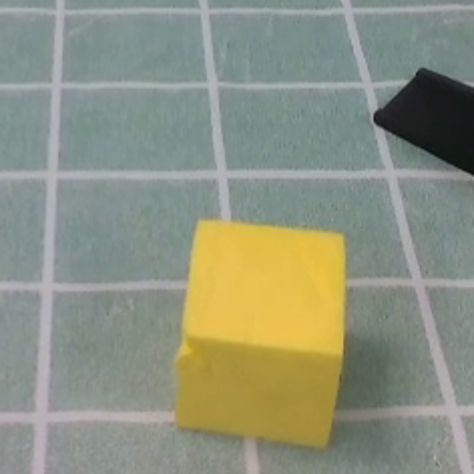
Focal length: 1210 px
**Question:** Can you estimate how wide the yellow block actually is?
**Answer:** 3.4 cm

